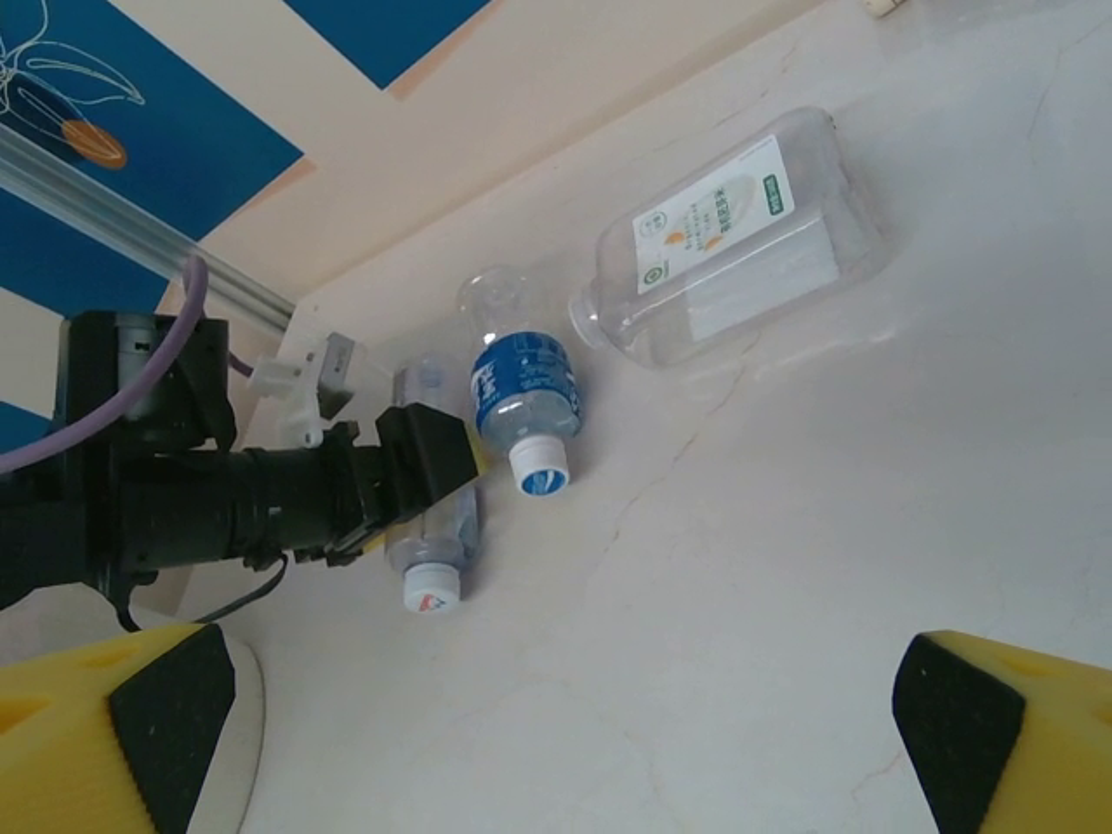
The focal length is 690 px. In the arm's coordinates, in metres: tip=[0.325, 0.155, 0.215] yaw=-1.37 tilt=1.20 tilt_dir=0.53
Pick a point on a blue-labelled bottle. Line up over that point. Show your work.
Blue-labelled bottle: pixel (522, 390)
Going straight down, the gripper lands at: (954, 798)
Error right in the picture ~ -0.151 m
Error up in the picture ~ 0.207 m
Picture right, in the arm's axes = (cos(yaw), sin(yaw)) = (cos(-1.37), sin(-1.37)) = (0.199, -0.980)
Picture up, in the arm's axes = (-sin(yaw), cos(yaw)) = (0.980, 0.199)
Move = error right * picture right + error up * picture up = -0.151 * (0.199, -0.980) + 0.207 * (0.980, 0.199) = (0.173, 0.189) m
New position = tip + move = (0.325, 0.155) + (0.173, 0.189) = (0.498, 0.344) m
Length of the move = sqrt(0.173**2 + 0.189**2) = 0.256 m
Lined up before moving (within 0.02 m)? 0.256 >= 0.02, so no
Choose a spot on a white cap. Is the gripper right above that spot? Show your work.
White cap: pixel (428, 589)
Going straight down, the gripper lands at: (954, 798)
Error right in the picture ~ -0.226 m
Error up in the picture ~ 0.111 m
Picture right, in the arm's axes = (cos(yaw), sin(yaw)) = (cos(-1.37), sin(-1.37)) = (0.199, -0.980)
Picture up, in the arm's axes = (-sin(yaw), cos(yaw)) = (0.980, 0.199)
Move = error right * picture right + error up * picture up = -0.226 * (0.199, -0.980) + 0.111 * (0.980, 0.199) = (0.064, 0.244) m
New position = tip + move = (0.325, 0.155) + (0.064, 0.244) = (0.389, 0.399) m
Length of the move = sqrt(0.064**2 + 0.244**2) = 0.252 m
Lined up (within 0.02 m)? 0.252 >= 0.02, so no
